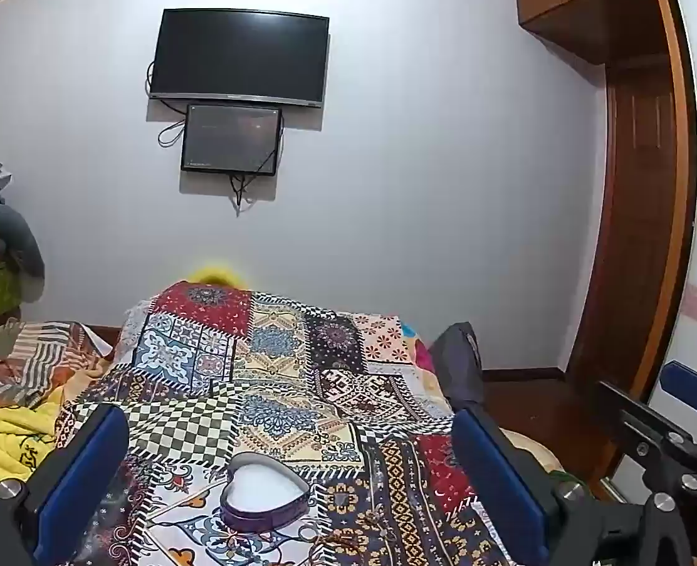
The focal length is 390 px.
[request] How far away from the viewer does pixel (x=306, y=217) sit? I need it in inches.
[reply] 65.2 inches
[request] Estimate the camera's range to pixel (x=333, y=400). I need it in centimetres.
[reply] 76.7 centimetres
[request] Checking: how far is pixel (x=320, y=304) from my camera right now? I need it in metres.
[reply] 1.773 metres
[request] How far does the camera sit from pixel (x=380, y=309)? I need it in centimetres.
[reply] 185.1 centimetres
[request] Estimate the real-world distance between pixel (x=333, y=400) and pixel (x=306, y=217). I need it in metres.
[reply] 1.044 metres
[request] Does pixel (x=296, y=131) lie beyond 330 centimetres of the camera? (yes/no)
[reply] No
